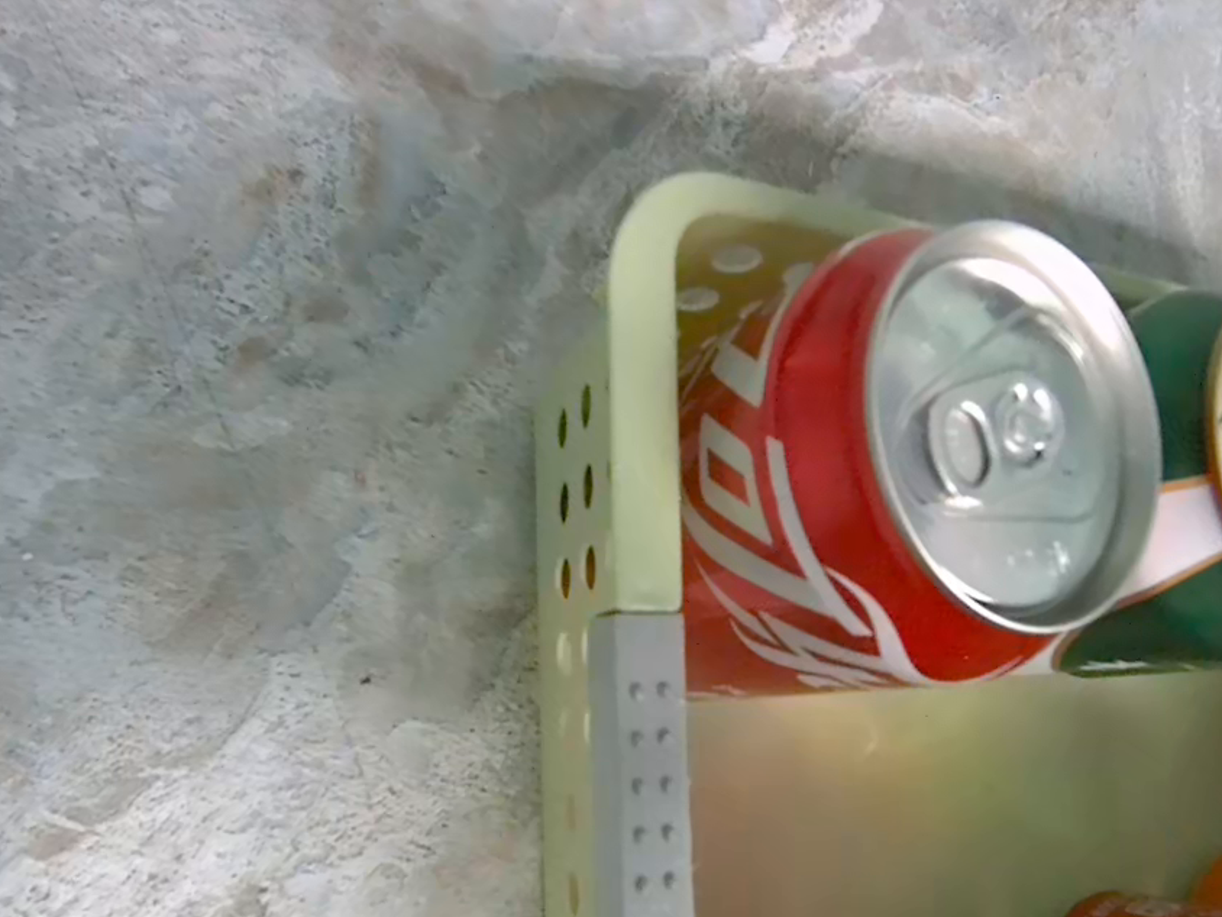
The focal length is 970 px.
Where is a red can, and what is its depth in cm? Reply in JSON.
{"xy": [917, 416], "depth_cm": 12.9}
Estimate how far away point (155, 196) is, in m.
0.190
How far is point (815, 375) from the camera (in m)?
0.127
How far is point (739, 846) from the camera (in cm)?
23.4
